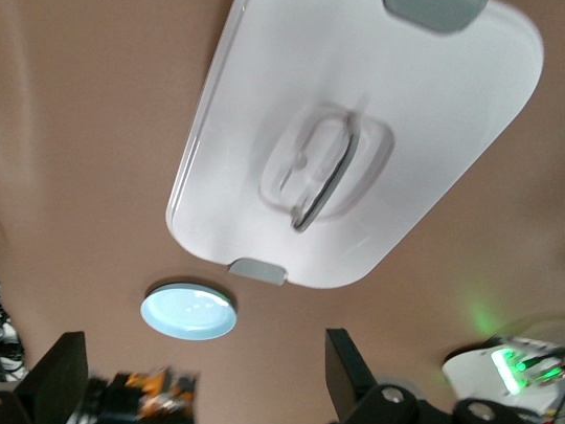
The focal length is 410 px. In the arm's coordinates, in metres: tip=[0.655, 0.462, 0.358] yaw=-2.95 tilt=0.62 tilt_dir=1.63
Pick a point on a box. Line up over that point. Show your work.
Box: pixel (397, 72)
Spot straight below the gripper: (239, 94)
Offset right in the image ≈ 0.115 m
Offset up in the image ≈ 0.020 m
Image right, in the arm's axes = (cos(yaw), sin(yaw)) = (cos(-2.95), sin(-2.95)) = (-0.982, -0.190)
Image up, in the arm's axes = (-sin(yaw), cos(yaw)) = (0.190, -0.982)
Move = offset right · image right + offset up · image up = 0.115 · (-0.982, -0.190) + 0.020 · (0.190, -0.982) = (-0.109, -0.041) m
Goal = tip + move = (0.655, 0.462) + (-0.109, -0.041) = (0.546, 0.421) m
Length of the move = √((-0.109)² + (-0.041)²) = 0.116 m
Lined up before the move (within 0.02 m)? 0.116 ≥ 0.02, so no
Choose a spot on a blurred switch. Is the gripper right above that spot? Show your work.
Blurred switch: pixel (153, 394)
Spot straight below the gripper: (239, 94)
Offset right in the image ≈ -0.038 m
Offset up in the image ≈ -0.096 m
Image right, in the arm's axes = (cos(yaw), sin(yaw)) = (cos(-2.95), sin(-2.95)) = (-0.982, -0.190)
Image up, in the arm's axes = (-sin(yaw), cos(yaw)) = (0.190, -0.982)
Move = offset right · image right + offset up · image up = -0.038 · (-0.982, -0.190) + (-0.096) · (0.190, -0.982) = (0.019, 0.101) m
Goal = tip + move = (0.655, 0.462) + (0.019, 0.101) = (0.674, 0.563) m
Length of the move = √(0.019² + 0.101²) = 0.103 m
Lined up (within 0.02 m)? 0.103 ≥ 0.02, so no
